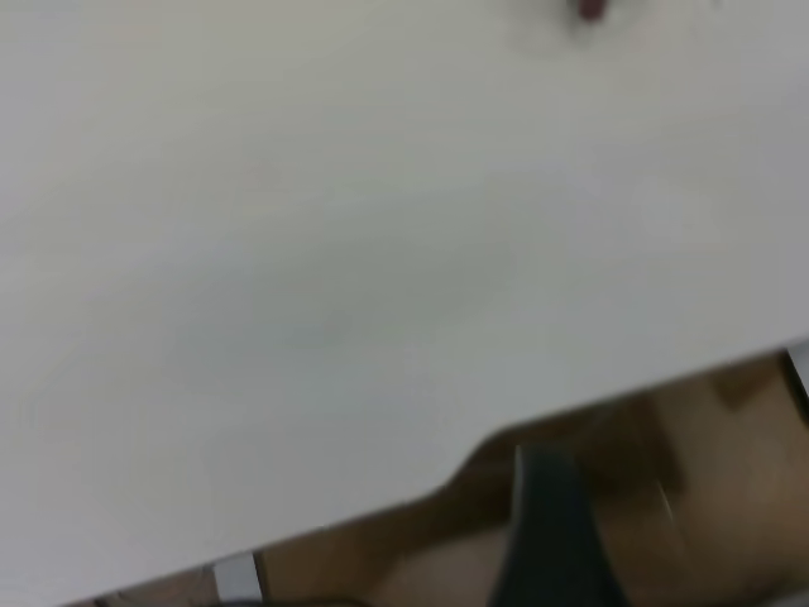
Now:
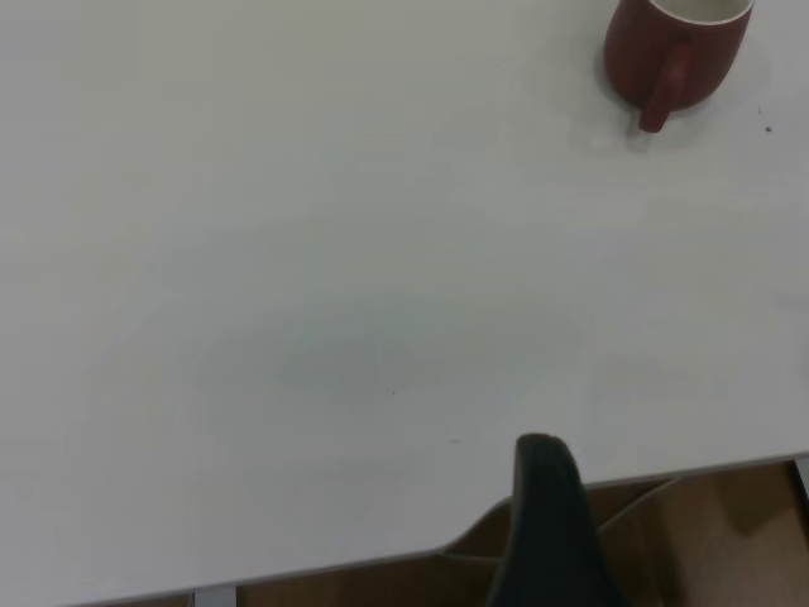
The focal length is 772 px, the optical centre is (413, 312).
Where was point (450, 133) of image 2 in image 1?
[381, 55]
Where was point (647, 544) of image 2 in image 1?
[641, 432]
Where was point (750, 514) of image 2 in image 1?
[738, 388]
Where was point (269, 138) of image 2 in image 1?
[189, 86]
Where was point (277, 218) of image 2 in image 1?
[210, 173]
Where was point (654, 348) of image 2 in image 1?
[618, 257]
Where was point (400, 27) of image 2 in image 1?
out of view
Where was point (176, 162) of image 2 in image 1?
[93, 127]
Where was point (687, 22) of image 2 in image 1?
out of view
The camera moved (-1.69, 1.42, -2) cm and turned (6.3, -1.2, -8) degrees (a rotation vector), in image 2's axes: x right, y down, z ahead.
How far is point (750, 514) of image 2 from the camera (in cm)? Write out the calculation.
Match in image 1: (738, 388)
Lens distortion: small
Without the rotation = (738, 388) rotated by (-6.3, 1.2, 8) degrees = (744, 523)
Disparity in y = 523 − 514 = 9 px, too small to triangulate
Depth by eye ≈ 132.4 cm
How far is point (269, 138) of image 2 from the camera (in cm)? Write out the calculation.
Match in image 1: (189, 86)
Lens distortion: small
Without the rotation = (189, 86) rotated by (-6.3, 1.2, 8) degrees = (239, 150)
Disparity in x = 239 − 269 = -30 px
Pixels from centre = 239 − 413 = -174 px
Depth = (focal length × move right − pixels from centre × move ahead) ÷ disparity = (772 × (-1.69) − (-174) × (-2)) ÷ (-30) = (-1304.68 − 348) ÷ (-30) = -1652.68 ÷ (-30) = 55.1 cm
